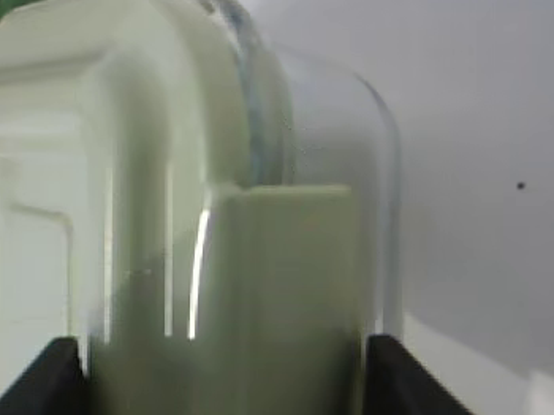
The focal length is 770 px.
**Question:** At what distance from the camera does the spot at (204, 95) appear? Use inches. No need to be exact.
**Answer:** 4in.

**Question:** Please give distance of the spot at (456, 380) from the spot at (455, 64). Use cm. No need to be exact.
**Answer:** 5cm.

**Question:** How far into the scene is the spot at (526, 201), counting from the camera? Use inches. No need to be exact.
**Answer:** 5in.

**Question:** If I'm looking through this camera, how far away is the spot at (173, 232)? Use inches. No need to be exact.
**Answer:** 4in.

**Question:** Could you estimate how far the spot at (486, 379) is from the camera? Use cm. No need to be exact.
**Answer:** 13cm.

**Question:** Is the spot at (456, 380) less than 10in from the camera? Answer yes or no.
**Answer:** Yes.

